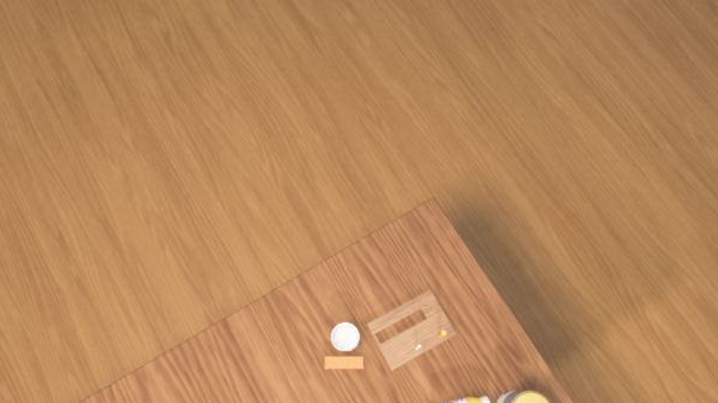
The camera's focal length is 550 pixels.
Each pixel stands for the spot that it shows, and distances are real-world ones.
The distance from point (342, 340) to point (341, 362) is 43 mm.
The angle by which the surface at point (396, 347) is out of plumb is 90°.
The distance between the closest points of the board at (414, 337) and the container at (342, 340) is 25 mm.
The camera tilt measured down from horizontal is 71°.
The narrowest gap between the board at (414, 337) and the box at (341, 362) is 34 mm.
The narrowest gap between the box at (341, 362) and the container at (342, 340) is 10 mm.
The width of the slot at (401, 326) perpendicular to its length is 22 mm.
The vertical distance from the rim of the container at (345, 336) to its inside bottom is 32 mm.
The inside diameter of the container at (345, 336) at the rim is 49 mm.
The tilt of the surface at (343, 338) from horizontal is 1°.
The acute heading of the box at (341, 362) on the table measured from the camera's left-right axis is 0°.
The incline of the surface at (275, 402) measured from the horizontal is 0°.
